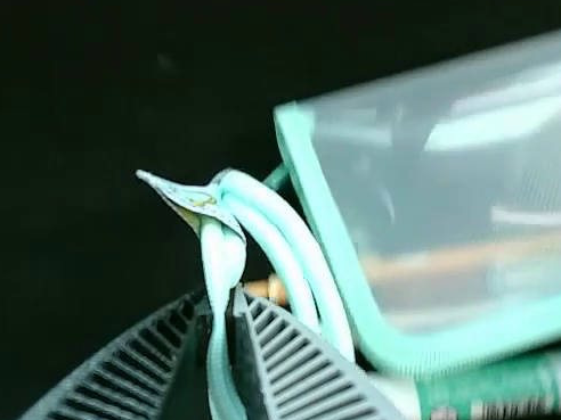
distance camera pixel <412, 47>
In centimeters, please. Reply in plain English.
Seen from the camera, pixel <412, 47> lies at a depth of 27.5 centimeters.
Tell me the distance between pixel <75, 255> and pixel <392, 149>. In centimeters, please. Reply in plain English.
Going straight from pixel <75, 255> to pixel <392, 149> covers 16.0 centimeters.
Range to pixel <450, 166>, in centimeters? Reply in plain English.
Relative to the camera, pixel <450, 166> sits at a depth of 24.1 centimeters.
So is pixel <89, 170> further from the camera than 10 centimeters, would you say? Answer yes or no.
yes
